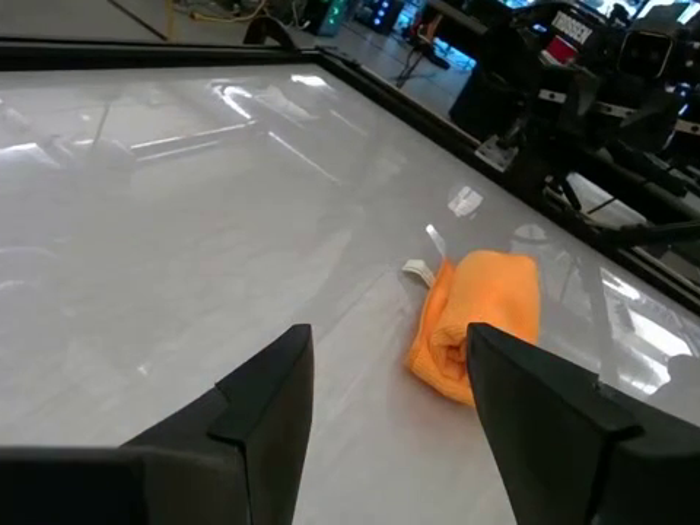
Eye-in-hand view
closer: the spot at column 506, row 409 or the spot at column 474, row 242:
the spot at column 506, row 409
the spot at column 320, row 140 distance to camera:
20.1 inches
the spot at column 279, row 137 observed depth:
18.5 inches
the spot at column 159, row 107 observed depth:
16.0 inches
